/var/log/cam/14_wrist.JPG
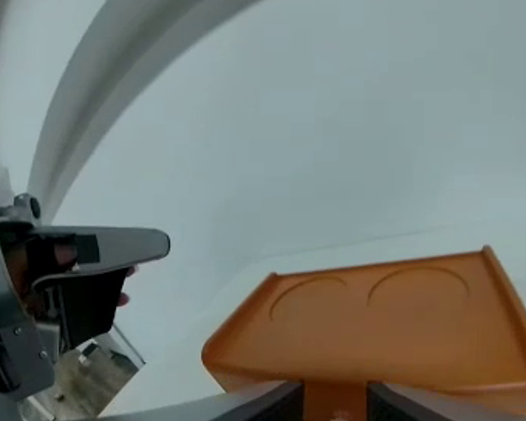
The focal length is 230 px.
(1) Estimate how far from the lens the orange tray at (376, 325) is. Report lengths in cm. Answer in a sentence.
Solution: In camera coordinates, the orange tray at (376, 325) has a depth of 13.3 cm.
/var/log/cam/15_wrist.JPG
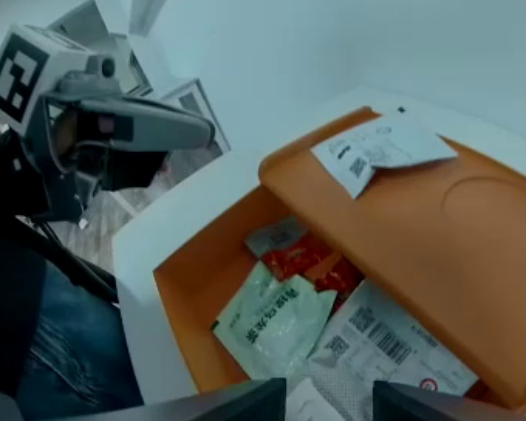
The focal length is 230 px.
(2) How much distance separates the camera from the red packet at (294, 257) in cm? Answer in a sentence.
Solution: In this image, the depth of the red packet at (294, 257) is roughly 20.0 cm.
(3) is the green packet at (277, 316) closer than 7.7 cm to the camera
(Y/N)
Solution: N.
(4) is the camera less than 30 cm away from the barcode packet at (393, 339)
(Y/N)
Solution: Y.
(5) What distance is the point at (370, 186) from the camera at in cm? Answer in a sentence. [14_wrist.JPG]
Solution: The point at (370, 186) has a depth from the camera of 42.9 cm.
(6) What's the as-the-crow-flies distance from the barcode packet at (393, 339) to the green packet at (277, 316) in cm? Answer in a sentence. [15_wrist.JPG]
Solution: The direct distance between the barcode packet at (393, 339) and the green packet at (277, 316) works out to 8.7 cm.
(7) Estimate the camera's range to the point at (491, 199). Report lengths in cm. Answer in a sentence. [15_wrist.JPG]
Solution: The depth at the point at (491, 199) is 10.8 cm.
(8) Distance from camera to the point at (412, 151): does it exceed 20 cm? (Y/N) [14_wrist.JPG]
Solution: Y.
